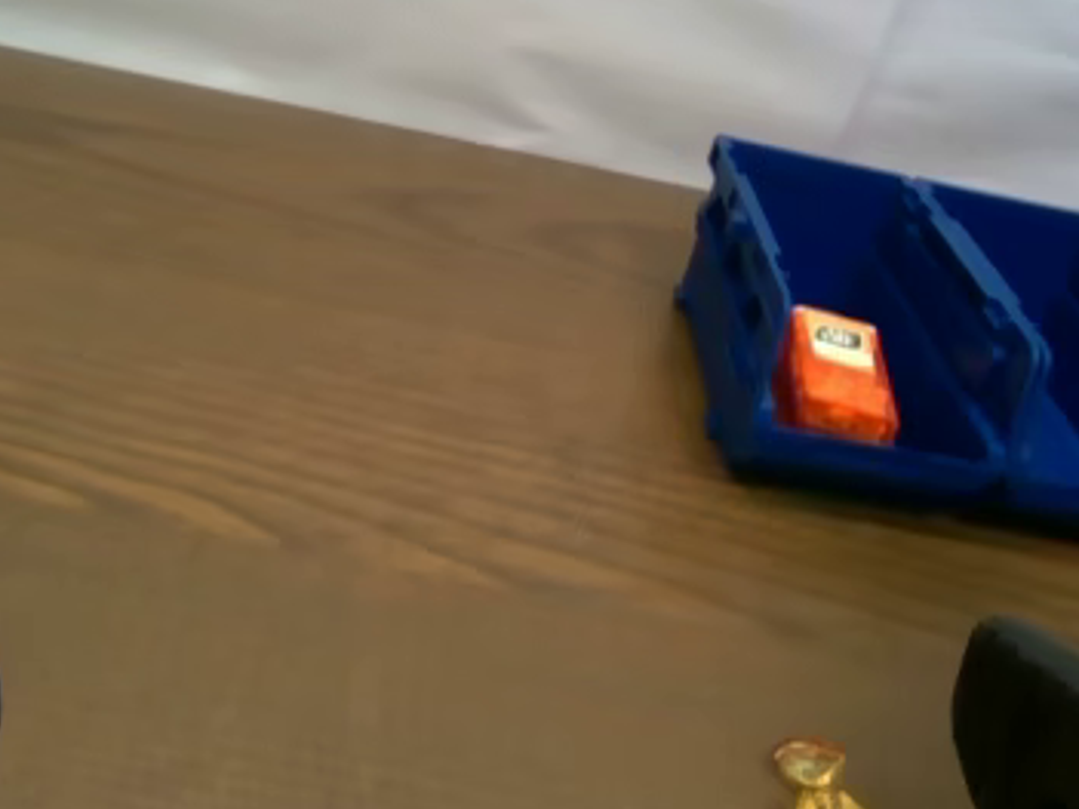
Input: Quick check: width of the orange candy? (in cm)
Output: 4.2cm
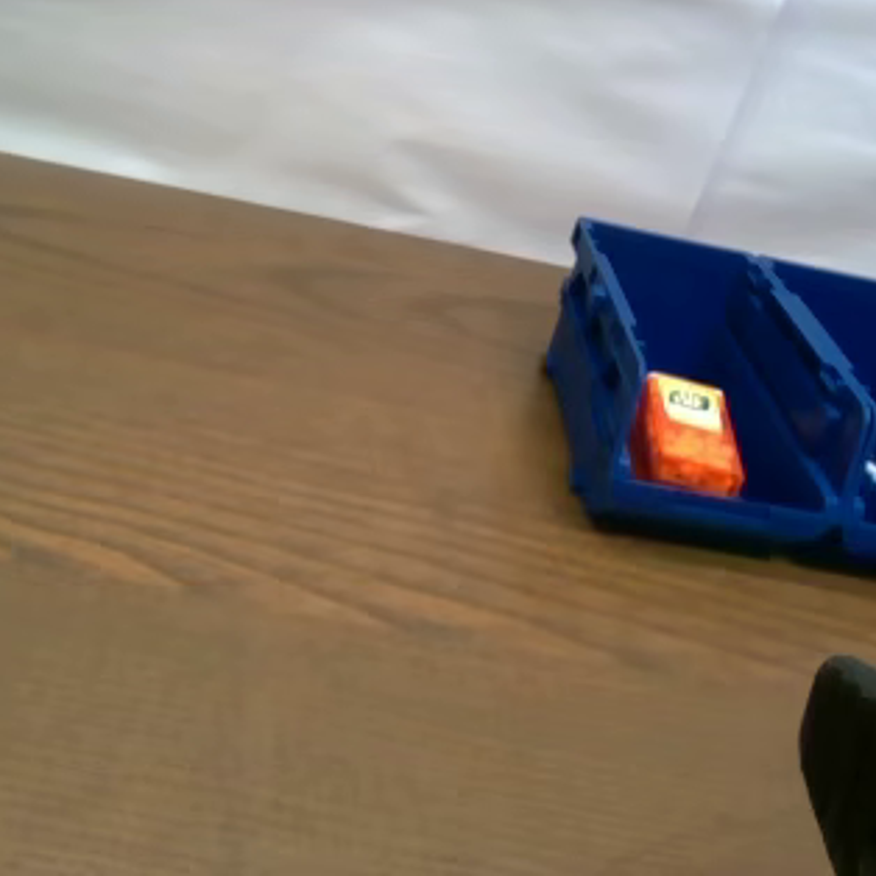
Input: Quick check: width of the orange box? (in cm)
Output: 4.3cm
